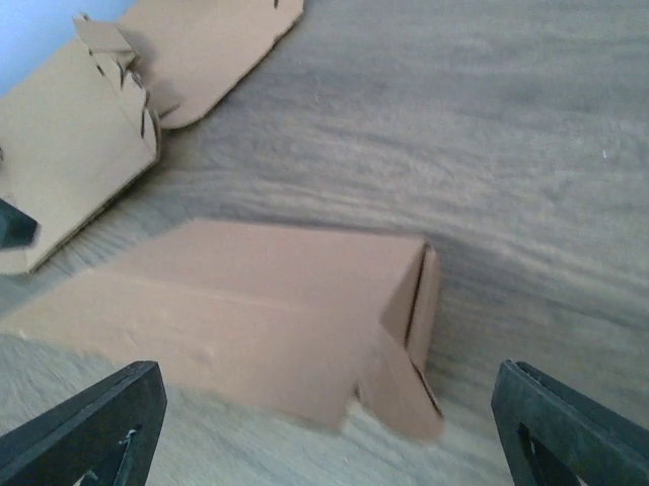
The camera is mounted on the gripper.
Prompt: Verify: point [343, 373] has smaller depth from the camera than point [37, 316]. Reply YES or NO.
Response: YES

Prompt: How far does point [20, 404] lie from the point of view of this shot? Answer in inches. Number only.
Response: 13.2

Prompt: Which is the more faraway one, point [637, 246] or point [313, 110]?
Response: point [313, 110]

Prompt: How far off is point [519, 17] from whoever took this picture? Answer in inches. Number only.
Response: 14.1

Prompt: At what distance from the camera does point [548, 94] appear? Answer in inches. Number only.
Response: 12.2

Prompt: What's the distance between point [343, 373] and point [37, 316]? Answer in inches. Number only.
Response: 6.1

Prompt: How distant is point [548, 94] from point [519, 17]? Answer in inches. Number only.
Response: 4.0

